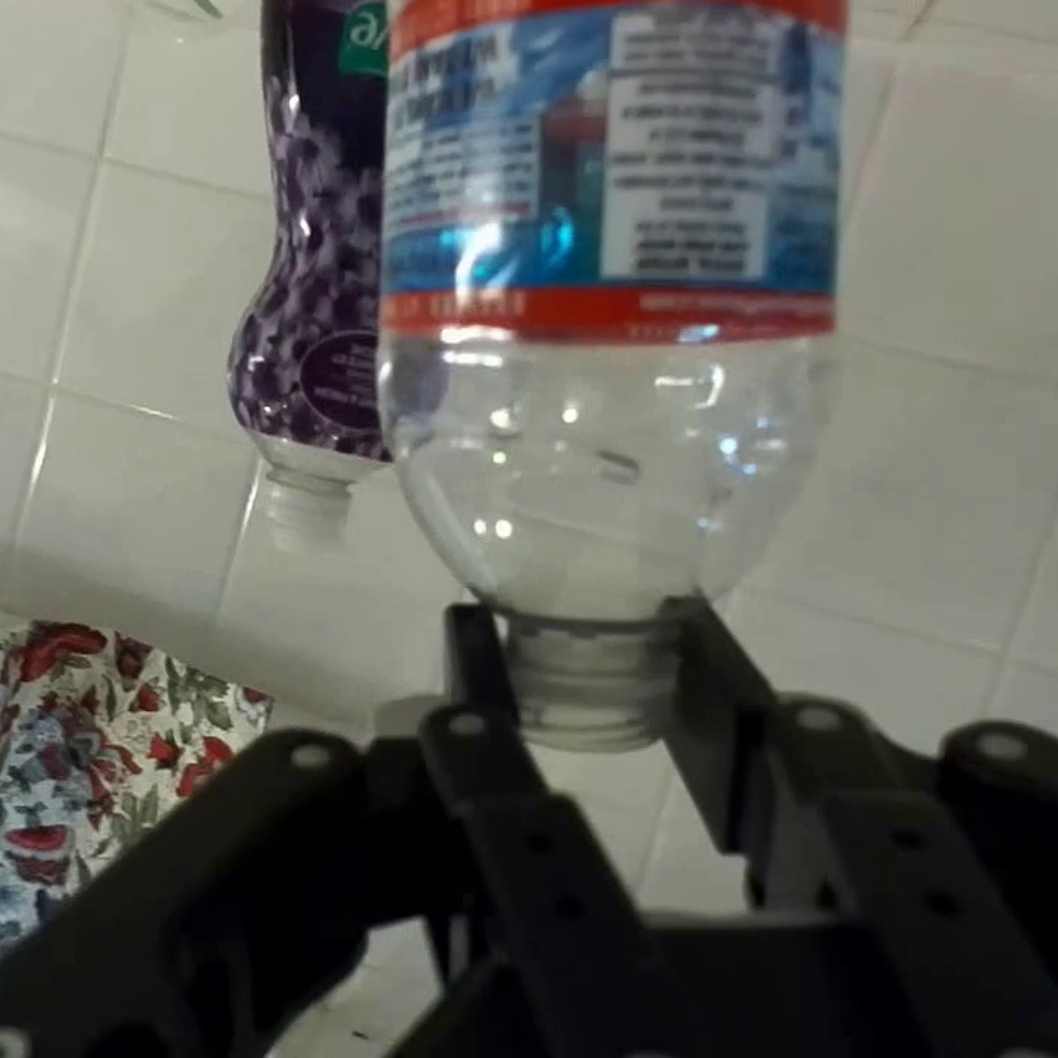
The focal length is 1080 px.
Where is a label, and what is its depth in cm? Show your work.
Location: (612, 130)
Edge pixels: (387, 171), (838, 171)
Size in the image = 838 - 387 = 451 px
Real size: about 6.0 cm
Distance from the camera = focal length * real size / size in the image = 1080 * 6.0 / 451 = 14.4 cm
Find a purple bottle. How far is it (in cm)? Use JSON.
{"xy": [304, 343], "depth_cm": 30.3}
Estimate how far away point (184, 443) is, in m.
0.505
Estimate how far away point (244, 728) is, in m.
0.446
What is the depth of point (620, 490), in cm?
14.6
